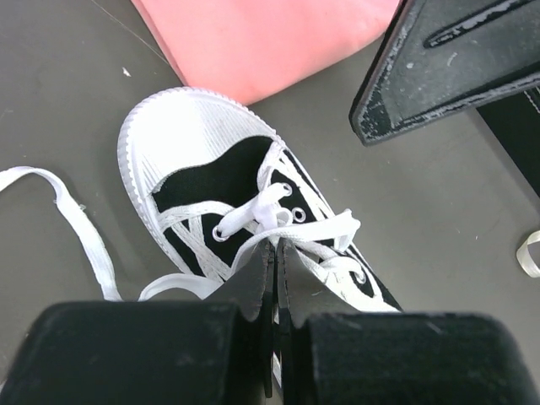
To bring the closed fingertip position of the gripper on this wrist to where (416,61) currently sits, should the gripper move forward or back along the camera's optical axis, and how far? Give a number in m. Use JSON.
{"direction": "back", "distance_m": 0.045}

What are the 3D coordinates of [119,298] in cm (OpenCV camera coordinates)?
(-8.5, 5.2, 17.9)

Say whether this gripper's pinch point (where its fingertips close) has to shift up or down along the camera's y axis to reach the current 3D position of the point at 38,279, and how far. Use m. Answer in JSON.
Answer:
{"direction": "down", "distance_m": 0.020}

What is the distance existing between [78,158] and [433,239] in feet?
0.866

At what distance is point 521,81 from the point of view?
0.097 m

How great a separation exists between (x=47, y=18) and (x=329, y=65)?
18.9 centimetres

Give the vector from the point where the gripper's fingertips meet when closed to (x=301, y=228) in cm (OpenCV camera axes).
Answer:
(1.1, -0.8, -0.6)

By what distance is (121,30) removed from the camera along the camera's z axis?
20.7cm

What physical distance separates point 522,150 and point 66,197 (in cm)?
38.5

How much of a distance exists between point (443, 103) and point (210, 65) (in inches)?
6.01

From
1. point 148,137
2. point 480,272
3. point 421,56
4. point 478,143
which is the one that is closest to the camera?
point 421,56

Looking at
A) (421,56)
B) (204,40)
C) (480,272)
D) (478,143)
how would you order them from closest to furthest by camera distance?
(421,56) → (204,40) → (480,272) → (478,143)

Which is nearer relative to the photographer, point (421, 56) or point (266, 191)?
point (421, 56)

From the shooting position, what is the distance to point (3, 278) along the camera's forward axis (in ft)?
0.533

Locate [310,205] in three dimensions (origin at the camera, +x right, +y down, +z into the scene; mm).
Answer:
(20, 1, 181)

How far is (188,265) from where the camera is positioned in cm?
15.8

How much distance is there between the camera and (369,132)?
0.115 m

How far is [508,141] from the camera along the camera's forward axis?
0.321 m

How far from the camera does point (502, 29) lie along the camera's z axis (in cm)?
9.7

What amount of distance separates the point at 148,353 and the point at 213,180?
143 millimetres

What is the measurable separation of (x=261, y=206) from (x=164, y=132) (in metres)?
0.063

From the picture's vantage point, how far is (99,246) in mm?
176

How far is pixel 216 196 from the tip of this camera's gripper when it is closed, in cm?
4.1

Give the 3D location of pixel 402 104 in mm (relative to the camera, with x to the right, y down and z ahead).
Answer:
(43, -33, 110)

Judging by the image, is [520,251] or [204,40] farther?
[520,251]

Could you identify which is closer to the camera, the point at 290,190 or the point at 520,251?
the point at 290,190

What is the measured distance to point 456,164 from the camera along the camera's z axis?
299mm
